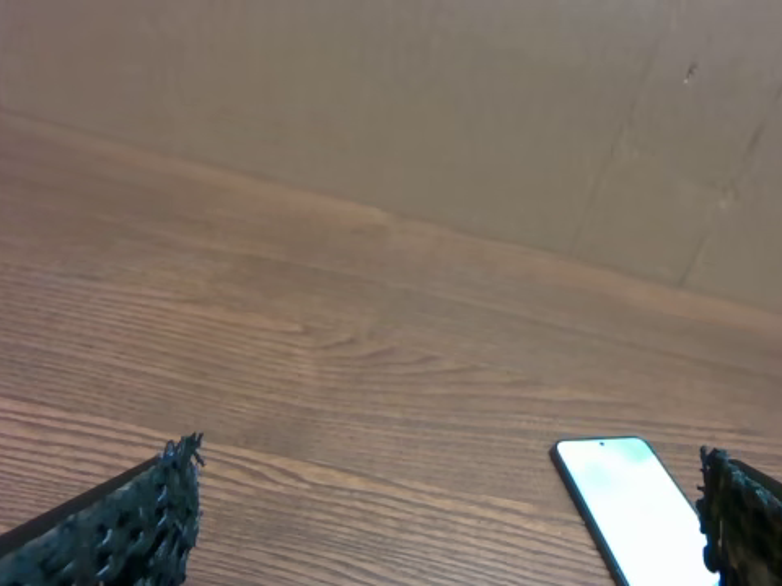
How far into the scene is the phone, counting from the camera?
31.9 cm.

Need the left-right offset of the phone wrt the fingertips.
Right 10.8 cm.

Self-check: in my camera frame, up or down to aim at the phone?
Down.

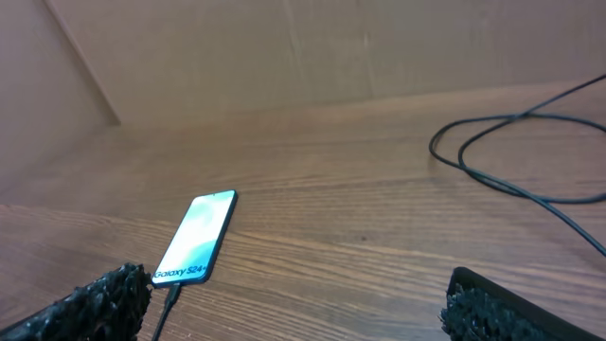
How far into the scene is the phone seen at 197,236, counting from the camera?
40.5 cm.

Need the left-right offset of the phone seen at 197,236 wrt the fingertips.
Left 13.7 cm.

